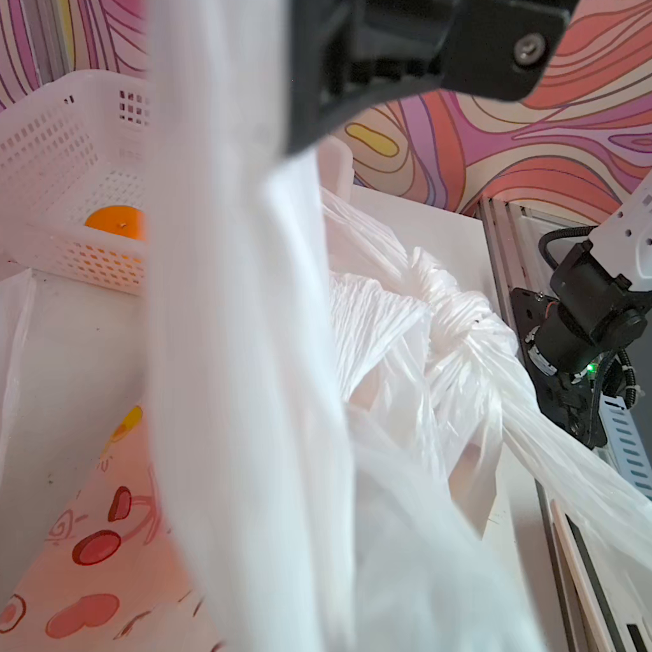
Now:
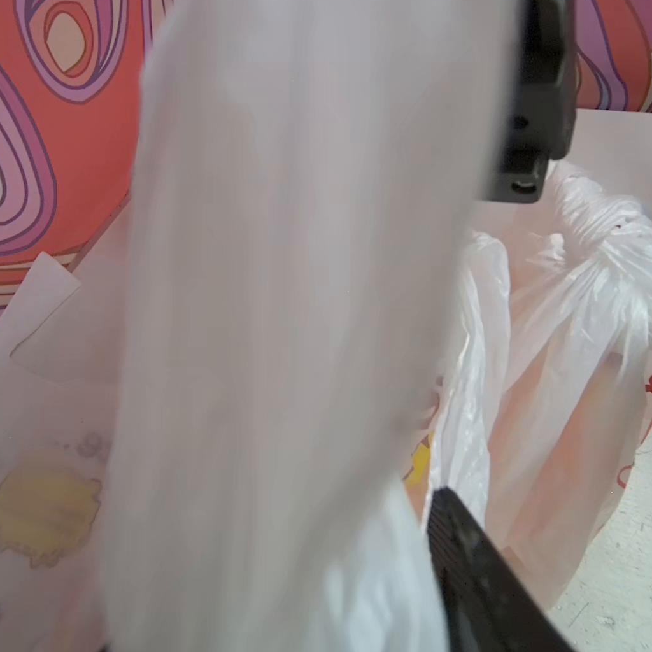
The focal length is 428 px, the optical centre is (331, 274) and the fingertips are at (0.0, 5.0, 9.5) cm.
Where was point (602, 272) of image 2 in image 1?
[465, 365]
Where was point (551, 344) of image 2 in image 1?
[418, 435]
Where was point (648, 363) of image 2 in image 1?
[501, 456]
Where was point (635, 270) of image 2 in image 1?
[493, 365]
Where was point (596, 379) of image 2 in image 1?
[458, 470]
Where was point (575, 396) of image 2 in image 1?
[442, 486]
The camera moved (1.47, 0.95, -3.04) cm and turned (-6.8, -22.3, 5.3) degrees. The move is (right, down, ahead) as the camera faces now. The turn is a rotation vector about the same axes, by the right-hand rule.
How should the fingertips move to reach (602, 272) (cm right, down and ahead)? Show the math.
Match in image 1: (465, 365)
Lens distortion: small
Without the rotation = (465, 365) rotated by (6.8, 22.3, -5.3) degrees = (689, 303)
Disparity in x = 689 - 602 = 87 px
Pixels from centre = 689 - 331 = 358 px
Depth = (focal length · move right - pixels from centre · move ahead) / disparity = (428 · 1.47 - 358 · (-3.04)) / 87 = (629.16 - (-1088.32)) / 87 = 1717.48 / 87 = 19.7 cm
Right of the camera = (x - centre x) · depth / focal length = (602 - 331) · 19.7 / 428 = 12.5 cm
Down from the camera = (y - centre y) · depth / focal length = (272 - 274) · 19.7 / 428 = -0.1 cm
Offset = (right, down, depth) - fingertips = (12.5, -0.1, 19.7) - (0.0, 5.0, 9.5) = (12.5, -5.1, 10.2) cm
Between the fingers? no
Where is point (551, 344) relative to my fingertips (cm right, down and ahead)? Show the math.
Match in image 1: (418, 435)
Lens distortion: small
Without the rotation = (418, 435) rotated by (6.8, 22.3, -5.3) degrees = (625, 384)
Disparity in x = 625 - 551 = 74 px
Pixels from centre = 625 - 331 = 294 px
Depth = (focal length · move right - pixels from centre · move ahead) / disparity = (428 · 1.47 - 294 · (-3.04)) / 74 = (629.16 - (-893.76)) / 74 = 1522.92 / 74 = 20.6 cm
Right of the camera ≈ 10.6 cm
Down from the camera ≈ 3.1 cm
Offset = (right, down, depth) - fingertips = (10.6, 3.1, 20.6) - (0.0, 5.0, 9.5) = (10.6, -1.9, 11.1) cm
Between the fingers? no
